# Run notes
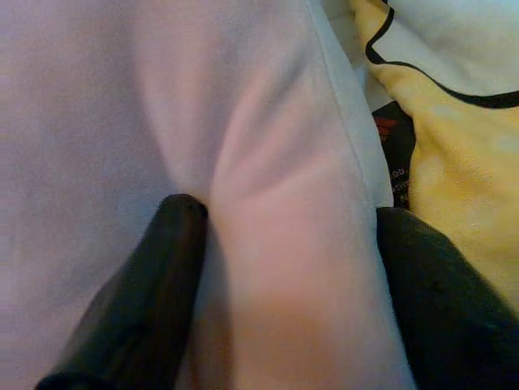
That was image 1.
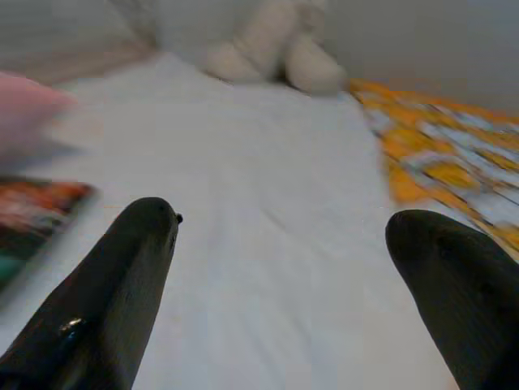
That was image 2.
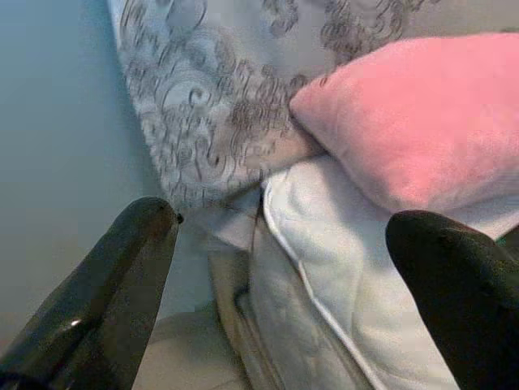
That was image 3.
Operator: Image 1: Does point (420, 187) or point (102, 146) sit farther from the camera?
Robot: point (420, 187)
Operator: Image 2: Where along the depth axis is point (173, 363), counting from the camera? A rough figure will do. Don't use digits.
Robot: two hundred seventy-one millimetres
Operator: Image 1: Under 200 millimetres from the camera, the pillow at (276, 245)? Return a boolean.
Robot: true
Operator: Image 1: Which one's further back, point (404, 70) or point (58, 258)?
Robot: point (404, 70)
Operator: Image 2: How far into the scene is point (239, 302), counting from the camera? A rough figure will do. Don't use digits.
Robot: three hundred twenty-nine millimetres
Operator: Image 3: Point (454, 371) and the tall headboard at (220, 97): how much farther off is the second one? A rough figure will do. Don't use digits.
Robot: three hundred twenty-seven millimetres
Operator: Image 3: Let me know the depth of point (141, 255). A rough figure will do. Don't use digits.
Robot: seventy-four millimetres
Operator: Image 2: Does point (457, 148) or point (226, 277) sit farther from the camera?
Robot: point (457, 148)
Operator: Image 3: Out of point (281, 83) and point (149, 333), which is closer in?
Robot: point (149, 333)
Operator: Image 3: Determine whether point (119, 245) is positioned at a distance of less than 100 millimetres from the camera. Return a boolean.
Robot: true
